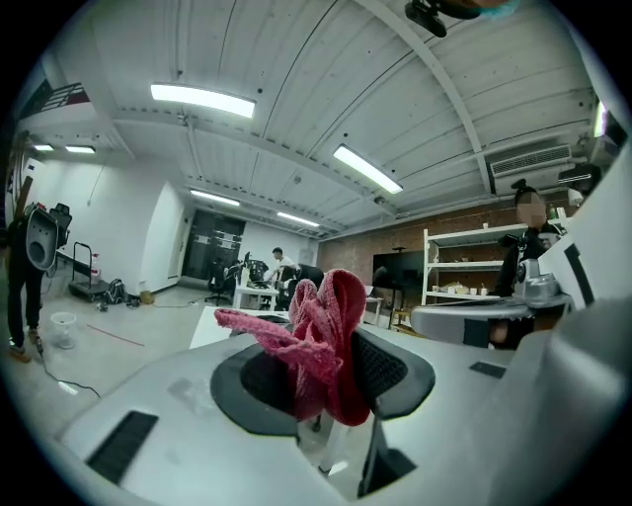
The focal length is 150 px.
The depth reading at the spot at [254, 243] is 483 cm.
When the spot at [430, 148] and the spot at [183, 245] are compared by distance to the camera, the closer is the spot at [430, 148].
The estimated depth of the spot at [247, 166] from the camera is 250 cm.
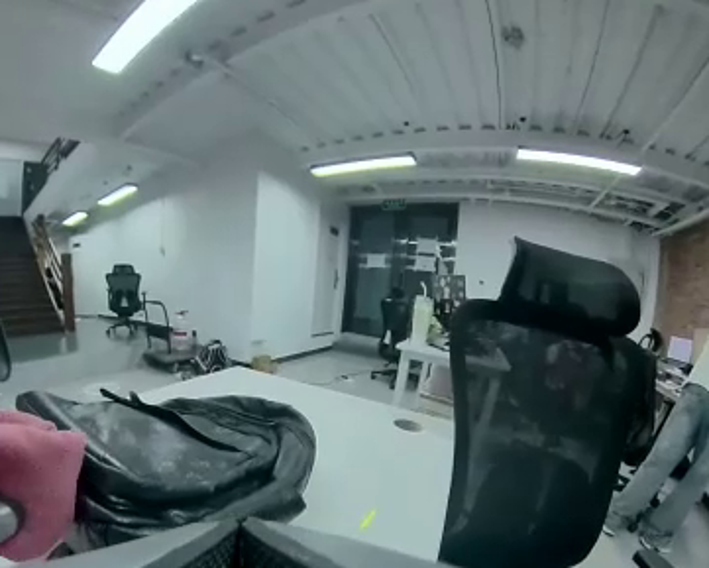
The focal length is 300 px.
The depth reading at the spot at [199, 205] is 364 cm.
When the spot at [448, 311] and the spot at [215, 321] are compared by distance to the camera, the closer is the spot at [448, 311].
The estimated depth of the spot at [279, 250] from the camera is 378 cm.
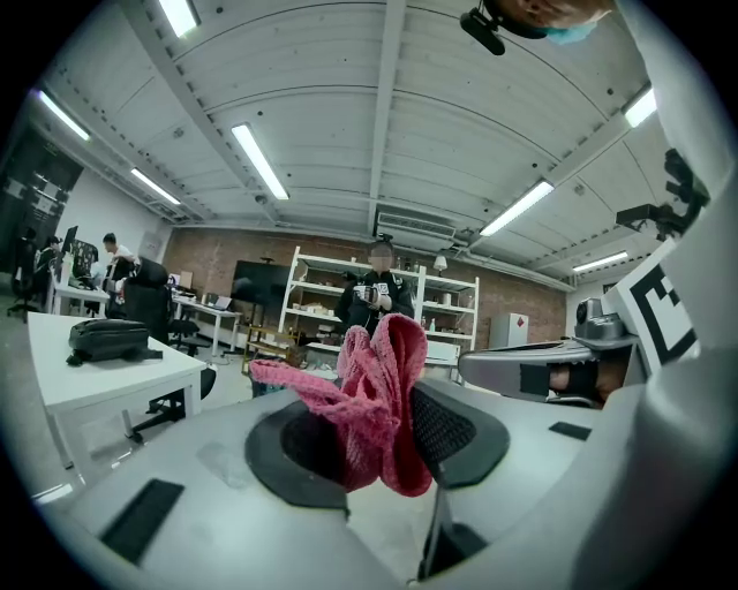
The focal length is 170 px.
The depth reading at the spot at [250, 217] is 327 cm.
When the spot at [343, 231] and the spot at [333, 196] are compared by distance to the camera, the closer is the spot at [333, 196].
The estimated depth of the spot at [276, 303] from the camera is 273 cm.
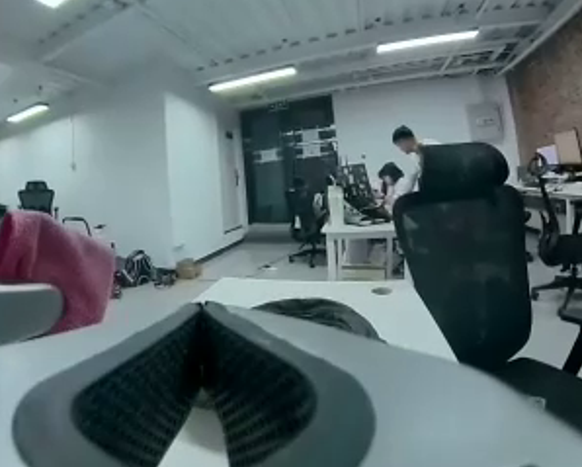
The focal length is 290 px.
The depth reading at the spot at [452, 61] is 415 cm.
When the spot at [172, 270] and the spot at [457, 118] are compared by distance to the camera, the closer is the spot at [172, 270].
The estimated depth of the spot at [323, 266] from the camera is 385 cm.
